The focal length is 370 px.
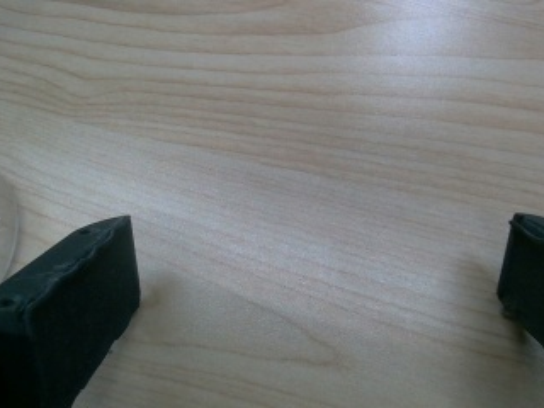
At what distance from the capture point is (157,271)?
10.2 centimetres

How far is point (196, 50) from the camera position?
5.59 inches

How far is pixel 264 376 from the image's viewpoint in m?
0.088

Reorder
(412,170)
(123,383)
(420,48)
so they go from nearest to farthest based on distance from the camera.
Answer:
1. (123,383)
2. (412,170)
3. (420,48)

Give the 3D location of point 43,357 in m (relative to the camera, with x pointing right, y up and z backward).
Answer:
(-0.035, -0.023, -0.057)

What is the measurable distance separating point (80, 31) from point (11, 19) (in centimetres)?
3.3

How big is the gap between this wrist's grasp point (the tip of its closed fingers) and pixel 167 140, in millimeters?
56

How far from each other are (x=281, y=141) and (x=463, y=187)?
5.7 centimetres

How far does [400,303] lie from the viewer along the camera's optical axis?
94mm

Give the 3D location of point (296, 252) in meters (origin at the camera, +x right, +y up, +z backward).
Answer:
(0.007, -0.013, -0.102)

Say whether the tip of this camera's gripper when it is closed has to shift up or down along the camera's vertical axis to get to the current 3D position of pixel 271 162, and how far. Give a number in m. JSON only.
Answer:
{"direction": "up", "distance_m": 0.019}

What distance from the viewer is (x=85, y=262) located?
2.62 inches

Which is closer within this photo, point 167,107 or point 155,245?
point 155,245

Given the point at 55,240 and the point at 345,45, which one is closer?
the point at 55,240

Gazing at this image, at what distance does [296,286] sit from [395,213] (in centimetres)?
3.6

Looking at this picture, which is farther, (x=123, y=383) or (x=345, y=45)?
(x=345, y=45)

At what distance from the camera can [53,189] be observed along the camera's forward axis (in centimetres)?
11.6

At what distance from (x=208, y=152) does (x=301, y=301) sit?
0.183 feet

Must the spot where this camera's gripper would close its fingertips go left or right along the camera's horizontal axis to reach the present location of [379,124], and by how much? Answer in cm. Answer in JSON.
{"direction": "right", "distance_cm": 2.2}

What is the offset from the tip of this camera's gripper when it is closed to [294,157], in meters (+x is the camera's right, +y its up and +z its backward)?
(-0.006, 0.021, -0.005)

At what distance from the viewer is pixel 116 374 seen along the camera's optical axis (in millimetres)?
90

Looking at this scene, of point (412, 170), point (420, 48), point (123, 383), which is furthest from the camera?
point (420, 48)

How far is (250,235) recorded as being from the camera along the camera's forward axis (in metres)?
0.105

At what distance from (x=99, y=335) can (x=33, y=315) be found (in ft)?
0.060

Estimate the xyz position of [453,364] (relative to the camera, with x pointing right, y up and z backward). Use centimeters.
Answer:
(4.3, -3.8, -8.6)

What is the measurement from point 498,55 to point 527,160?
47 millimetres

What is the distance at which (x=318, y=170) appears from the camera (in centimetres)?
11.4
